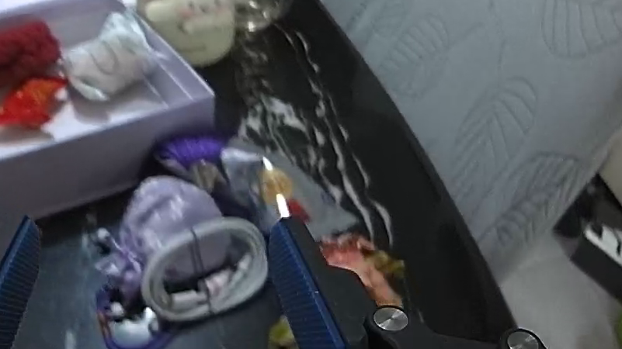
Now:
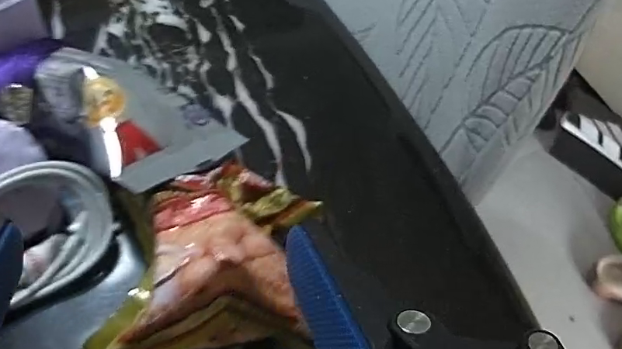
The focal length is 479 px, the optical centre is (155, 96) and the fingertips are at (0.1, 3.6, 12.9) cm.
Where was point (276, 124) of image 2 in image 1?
[370, 211]
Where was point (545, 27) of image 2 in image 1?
[564, 156]
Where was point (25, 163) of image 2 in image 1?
[216, 218]
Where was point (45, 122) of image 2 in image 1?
[221, 191]
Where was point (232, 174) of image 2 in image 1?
[354, 240]
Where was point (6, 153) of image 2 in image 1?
[202, 210]
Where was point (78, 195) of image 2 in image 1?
[248, 244]
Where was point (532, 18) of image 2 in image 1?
[555, 148]
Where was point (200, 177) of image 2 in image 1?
[335, 240]
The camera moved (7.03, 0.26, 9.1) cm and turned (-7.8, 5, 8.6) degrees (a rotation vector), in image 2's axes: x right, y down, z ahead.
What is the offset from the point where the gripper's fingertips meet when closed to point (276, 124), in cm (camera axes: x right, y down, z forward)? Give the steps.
Match in image 1: (370, 211)
Lens distortion: too large to triangulate
Depth by eye ≈ 23.1 cm
Right of the camera ≈ 6.0 cm
Down from the camera ≈ 1.4 cm
From the fingertips = (right, down, depth) - fingertips = (6.0, 1.4, 23.1) - (0.1, 3.6, 12.9) = (5.9, -2.2, 10.2) cm
Would the fingertips close on that exact spot? no
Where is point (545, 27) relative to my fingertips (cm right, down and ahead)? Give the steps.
Match in image 1: (564, 156)
Lens distortion: too large to triangulate
Depth by eye ≈ 21.1 cm
Right of the camera ≈ 23.1 cm
Down from the camera ≈ -4.1 cm
From the fingertips = (right, down, depth) - fingertips = (23.1, -4.1, 21.1) - (0.1, 3.6, 12.9) = (23.0, -7.7, 8.2) cm
Would the fingertips close on that exact spot? no
